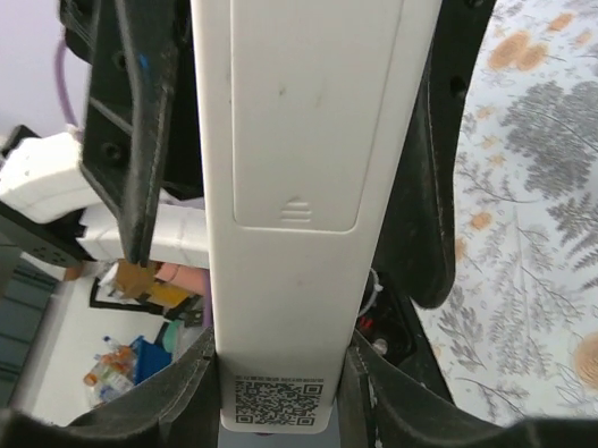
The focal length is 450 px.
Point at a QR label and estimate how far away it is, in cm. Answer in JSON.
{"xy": [268, 402], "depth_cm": 13.2}
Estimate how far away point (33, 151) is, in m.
0.37
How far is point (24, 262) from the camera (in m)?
2.44
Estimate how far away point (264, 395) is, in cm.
13.0
